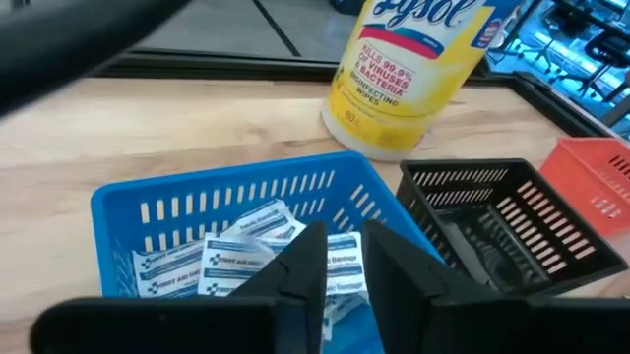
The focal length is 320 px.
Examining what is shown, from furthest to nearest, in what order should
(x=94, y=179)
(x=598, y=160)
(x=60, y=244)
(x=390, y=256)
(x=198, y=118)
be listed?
1. (x=598, y=160)
2. (x=198, y=118)
3. (x=94, y=179)
4. (x=60, y=244)
5. (x=390, y=256)

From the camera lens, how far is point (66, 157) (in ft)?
0.697

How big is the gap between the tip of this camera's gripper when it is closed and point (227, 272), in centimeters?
8.3

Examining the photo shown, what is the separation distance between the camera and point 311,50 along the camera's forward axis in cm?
253.8

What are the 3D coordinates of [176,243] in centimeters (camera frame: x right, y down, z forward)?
(-8.0, 3.6, 18.1)

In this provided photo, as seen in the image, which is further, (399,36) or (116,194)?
(399,36)

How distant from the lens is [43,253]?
0.556ft

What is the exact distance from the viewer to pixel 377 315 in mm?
89

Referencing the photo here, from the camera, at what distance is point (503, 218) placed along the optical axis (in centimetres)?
31.3

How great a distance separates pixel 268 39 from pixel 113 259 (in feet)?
8.554

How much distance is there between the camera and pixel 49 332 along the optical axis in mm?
36

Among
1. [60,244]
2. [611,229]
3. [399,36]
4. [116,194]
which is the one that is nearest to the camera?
[116,194]

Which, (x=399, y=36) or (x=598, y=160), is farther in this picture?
(x=598, y=160)

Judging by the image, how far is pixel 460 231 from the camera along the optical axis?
0.946 ft

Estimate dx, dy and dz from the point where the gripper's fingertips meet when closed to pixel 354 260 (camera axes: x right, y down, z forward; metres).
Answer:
(0.011, 0.026, 0.071)

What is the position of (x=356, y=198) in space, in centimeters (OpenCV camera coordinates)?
(2.7, 1.2, 21.9)

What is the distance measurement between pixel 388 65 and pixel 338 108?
0.067 meters

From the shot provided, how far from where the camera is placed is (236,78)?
341 millimetres

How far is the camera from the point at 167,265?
0.553 ft

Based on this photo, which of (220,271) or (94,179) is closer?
(220,271)

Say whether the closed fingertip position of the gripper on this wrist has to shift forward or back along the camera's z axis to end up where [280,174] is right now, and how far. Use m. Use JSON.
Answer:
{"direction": "forward", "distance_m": 0.083}

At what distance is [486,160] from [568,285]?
0.113m

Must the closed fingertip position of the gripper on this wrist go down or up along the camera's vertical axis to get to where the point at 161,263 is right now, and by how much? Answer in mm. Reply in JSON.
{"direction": "down", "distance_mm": 25}

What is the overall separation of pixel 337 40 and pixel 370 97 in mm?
2855

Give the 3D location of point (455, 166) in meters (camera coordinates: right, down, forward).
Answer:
(0.115, -0.011, 0.264)

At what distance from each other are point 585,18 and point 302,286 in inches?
189.06

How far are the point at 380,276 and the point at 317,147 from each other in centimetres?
23.0
